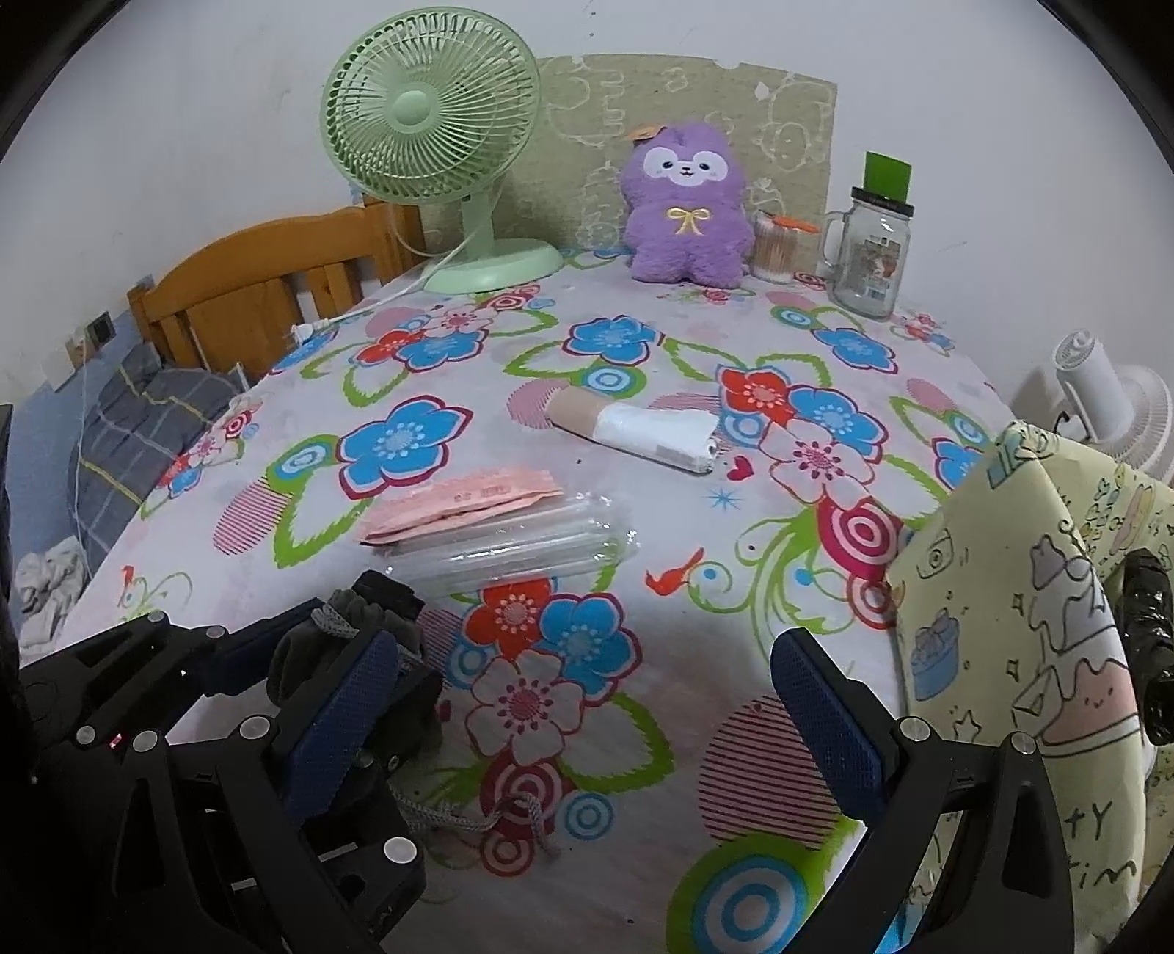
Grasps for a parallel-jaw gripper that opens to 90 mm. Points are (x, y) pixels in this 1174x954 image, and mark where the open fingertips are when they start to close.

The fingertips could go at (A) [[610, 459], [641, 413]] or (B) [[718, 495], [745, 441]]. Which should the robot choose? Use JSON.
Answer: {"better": "A", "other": "slips"}

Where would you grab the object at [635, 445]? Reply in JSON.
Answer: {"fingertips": [[611, 470], [663, 407]]}

